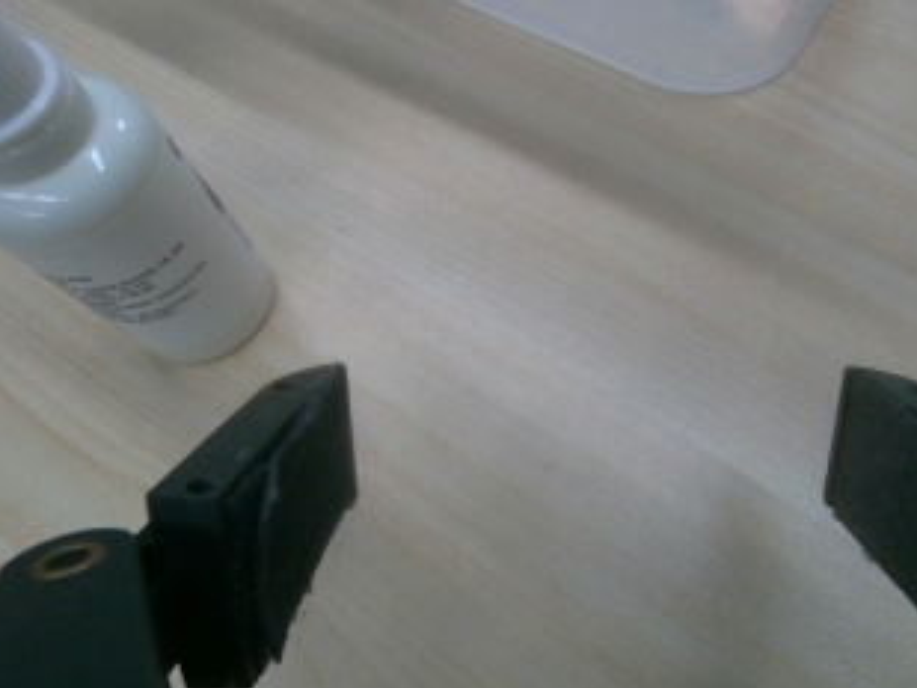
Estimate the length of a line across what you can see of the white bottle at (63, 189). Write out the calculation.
Real size: about 3.0 cm
Opposite edges: (17, 254), (132, 93)
Size in the image = sqrt((132 - 17)^2 + (254 - 93)^2) = 198 px
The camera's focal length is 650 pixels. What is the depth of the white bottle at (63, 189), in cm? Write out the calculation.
Depth = focal length * real size / size in the image = 650 * 3.0 / 198 = 9.8 cm
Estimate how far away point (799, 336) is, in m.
0.14
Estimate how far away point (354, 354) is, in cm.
13.4
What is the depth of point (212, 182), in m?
0.15
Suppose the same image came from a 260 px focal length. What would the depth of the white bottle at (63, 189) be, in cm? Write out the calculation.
Depth = focal length * real size / size in the image = 260 * 3.0 / 198 = 3.9 cm
